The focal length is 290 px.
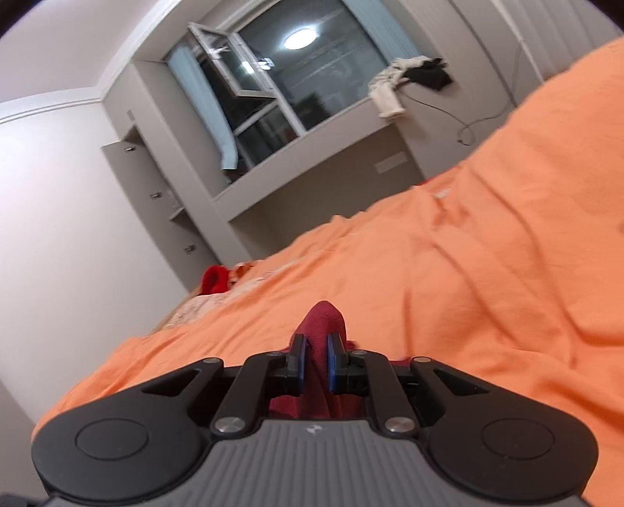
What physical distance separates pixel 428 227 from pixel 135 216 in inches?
91.94

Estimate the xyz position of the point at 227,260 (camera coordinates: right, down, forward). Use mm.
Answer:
(-705, -109, 2248)

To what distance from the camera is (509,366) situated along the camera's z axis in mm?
182

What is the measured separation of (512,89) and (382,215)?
1.44m

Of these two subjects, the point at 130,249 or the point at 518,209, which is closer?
the point at 518,209

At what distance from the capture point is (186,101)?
6.872 ft

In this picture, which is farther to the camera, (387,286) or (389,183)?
(389,183)

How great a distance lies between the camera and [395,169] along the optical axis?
6.751ft

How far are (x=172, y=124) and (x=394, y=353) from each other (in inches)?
94.78

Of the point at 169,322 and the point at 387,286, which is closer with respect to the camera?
the point at 387,286

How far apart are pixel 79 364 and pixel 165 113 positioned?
196.4 cm

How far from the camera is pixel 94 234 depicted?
1.67m

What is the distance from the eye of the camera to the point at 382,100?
136.8cm

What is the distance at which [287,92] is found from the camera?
2.24 metres

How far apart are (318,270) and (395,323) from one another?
32.8cm

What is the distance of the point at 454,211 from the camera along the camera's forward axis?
1.309ft

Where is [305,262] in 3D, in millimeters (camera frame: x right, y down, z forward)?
(-24, -27, 672)

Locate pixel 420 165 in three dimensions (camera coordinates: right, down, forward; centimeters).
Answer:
(60.6, -63.1, 152.4)

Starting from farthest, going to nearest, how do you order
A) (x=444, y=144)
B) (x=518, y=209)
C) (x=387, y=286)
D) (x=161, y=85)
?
(x=161, y=85) > (x=444, y=144) > (x=387, y=286) > (x=518, y=209)

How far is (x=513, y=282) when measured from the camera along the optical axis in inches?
8.54

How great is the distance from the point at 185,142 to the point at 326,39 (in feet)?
5.03

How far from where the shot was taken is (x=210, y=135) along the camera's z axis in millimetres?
2231

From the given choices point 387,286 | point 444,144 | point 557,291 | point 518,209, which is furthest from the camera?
point 444,144
